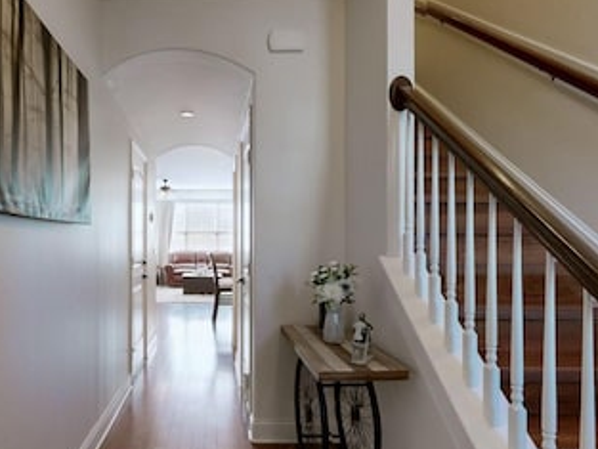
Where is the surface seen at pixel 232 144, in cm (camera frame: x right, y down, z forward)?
(-81, -91, 570)

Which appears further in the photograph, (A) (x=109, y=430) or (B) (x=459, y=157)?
(A) (x=109, y=430)

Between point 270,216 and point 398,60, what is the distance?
108 cm

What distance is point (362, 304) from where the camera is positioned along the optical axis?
107 inches

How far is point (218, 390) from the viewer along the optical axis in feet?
12.7

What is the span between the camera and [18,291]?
61.2 inches

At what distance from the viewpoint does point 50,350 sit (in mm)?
1880

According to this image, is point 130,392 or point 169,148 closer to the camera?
point 130,392

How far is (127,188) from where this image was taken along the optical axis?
379 cm

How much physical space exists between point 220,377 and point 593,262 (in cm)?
355

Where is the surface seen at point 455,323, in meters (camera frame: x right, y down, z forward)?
(0.53, 0.35, 1.89)

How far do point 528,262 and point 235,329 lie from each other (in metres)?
2.75

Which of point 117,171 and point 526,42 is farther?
point 117,171

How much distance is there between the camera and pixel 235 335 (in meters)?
4.64

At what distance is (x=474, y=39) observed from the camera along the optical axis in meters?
3.35

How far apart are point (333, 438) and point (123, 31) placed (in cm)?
273

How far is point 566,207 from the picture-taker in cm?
271

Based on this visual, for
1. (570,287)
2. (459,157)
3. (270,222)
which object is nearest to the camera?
(459,157)

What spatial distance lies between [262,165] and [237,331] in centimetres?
193

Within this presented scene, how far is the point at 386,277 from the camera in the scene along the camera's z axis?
2329 millimetres

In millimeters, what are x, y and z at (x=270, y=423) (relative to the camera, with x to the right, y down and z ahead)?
(-193, 1198, 2981)

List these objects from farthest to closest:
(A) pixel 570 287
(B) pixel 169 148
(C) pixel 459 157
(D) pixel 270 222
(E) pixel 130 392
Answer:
1. (B) pixel 169 148
2. (E) pixel 130 392
3. (D) pixel 270 222
4. (A) pixel 570 287
5. (C) pixel 459 157

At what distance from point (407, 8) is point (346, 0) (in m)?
0.70
